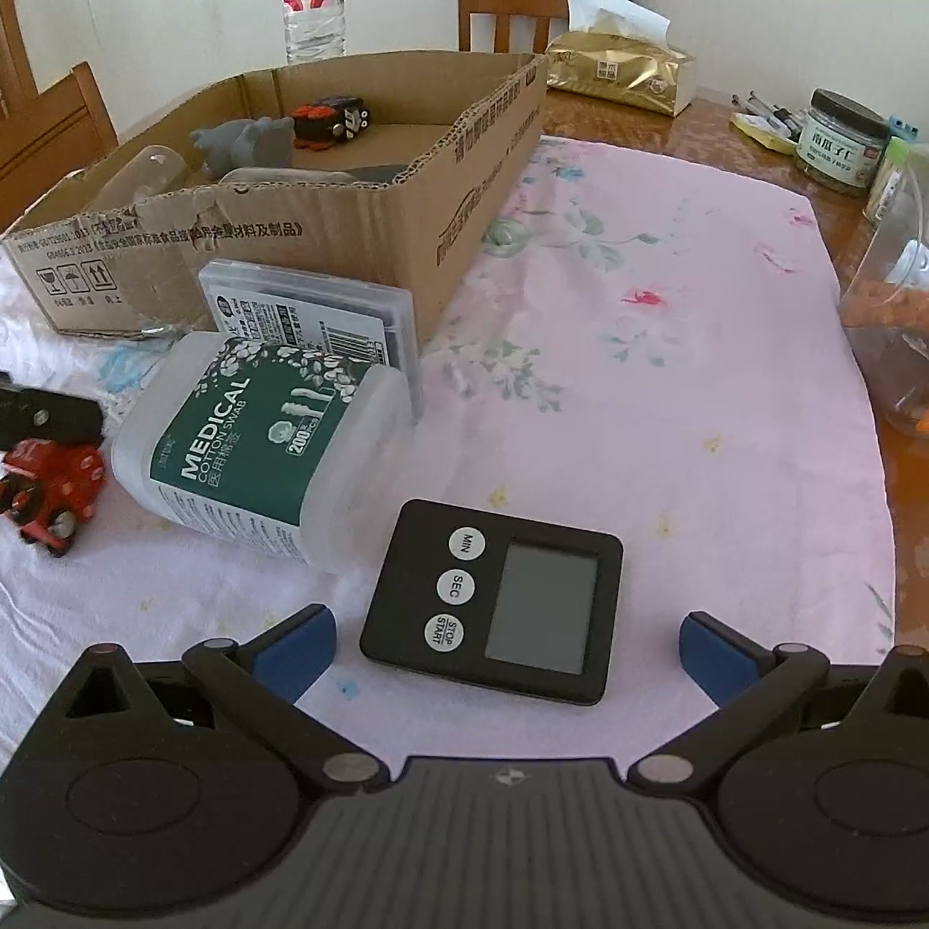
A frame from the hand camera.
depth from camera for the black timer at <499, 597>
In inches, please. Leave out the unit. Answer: 5.7
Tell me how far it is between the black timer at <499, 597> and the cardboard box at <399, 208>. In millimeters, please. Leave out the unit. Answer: 119
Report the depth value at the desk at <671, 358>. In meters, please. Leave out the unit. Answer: 0.205
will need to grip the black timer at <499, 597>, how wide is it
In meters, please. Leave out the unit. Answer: 0.067
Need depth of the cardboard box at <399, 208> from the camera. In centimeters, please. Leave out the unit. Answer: 14.2
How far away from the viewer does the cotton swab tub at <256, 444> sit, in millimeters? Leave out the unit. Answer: 132
